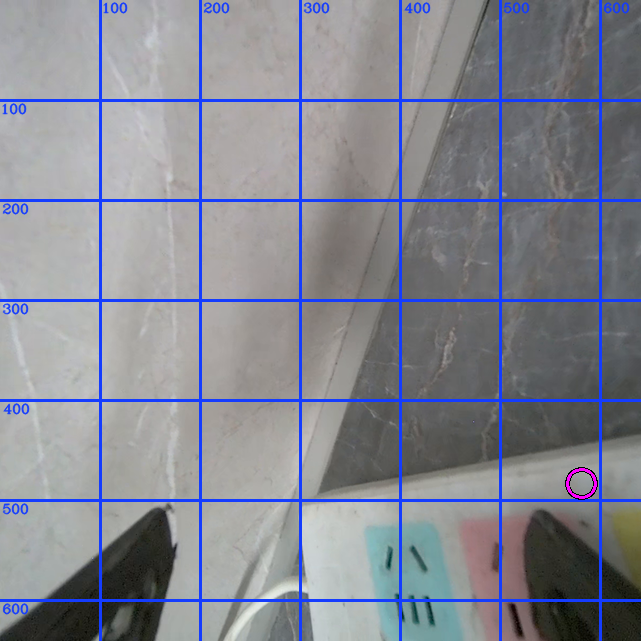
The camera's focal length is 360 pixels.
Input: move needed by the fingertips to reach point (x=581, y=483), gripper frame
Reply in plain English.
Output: Move the gripper 58 millimeters to the right, 12 millimeters up and 3 millimeters forward.
